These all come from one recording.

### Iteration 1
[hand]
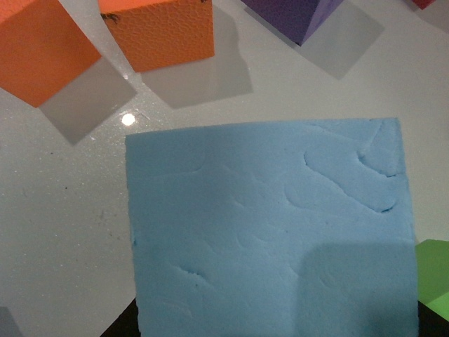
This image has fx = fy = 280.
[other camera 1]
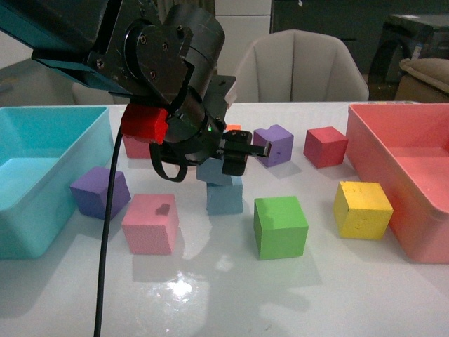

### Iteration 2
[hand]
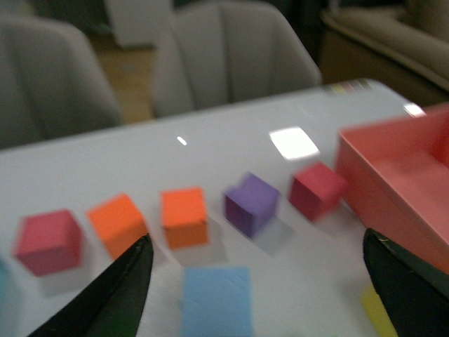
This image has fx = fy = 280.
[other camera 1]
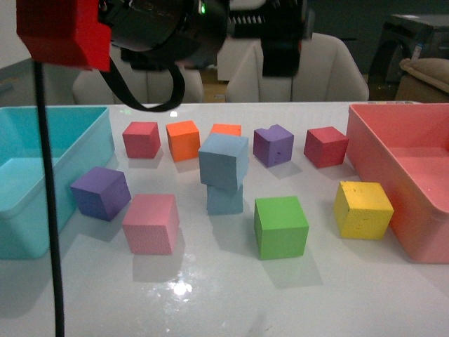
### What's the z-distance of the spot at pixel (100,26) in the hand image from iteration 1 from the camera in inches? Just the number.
8.4

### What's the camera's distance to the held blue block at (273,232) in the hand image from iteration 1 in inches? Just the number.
2.5

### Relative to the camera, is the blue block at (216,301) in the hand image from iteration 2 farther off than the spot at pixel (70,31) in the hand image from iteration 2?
No.

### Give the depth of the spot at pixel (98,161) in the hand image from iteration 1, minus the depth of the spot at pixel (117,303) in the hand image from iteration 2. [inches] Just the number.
4.8

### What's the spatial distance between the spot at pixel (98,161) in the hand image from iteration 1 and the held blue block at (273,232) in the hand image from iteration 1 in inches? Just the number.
6.6

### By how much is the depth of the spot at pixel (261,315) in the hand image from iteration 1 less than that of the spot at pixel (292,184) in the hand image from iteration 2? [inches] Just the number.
14.2

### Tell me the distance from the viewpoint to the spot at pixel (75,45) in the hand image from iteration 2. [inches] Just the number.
25.4

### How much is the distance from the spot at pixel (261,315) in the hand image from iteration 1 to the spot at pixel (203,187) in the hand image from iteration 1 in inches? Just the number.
1.2

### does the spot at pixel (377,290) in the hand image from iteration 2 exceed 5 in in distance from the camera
No.

